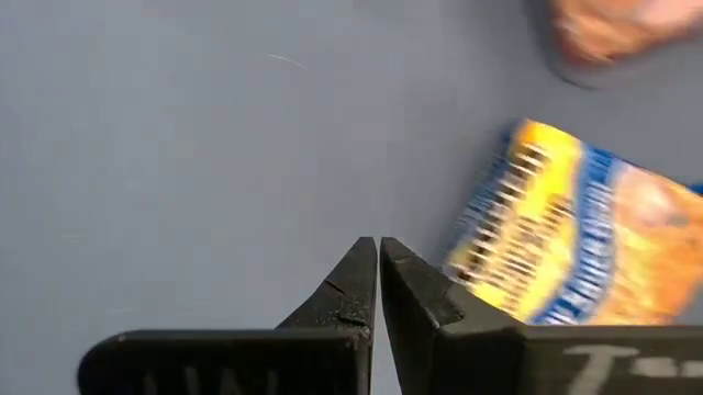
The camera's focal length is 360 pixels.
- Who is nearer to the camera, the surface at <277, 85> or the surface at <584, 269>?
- Of the surface at <277, 85> and the surface at <584, 269>, the lower depth value goes to the surface at <584, 269>.
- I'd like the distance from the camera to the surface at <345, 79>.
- The surface at <345, 79> sits 20.7 cm from the camera.
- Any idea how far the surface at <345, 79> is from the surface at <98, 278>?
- As the crow flies, the surface at <345, 79> to the surface at <98, 278> is 20.1 cm.
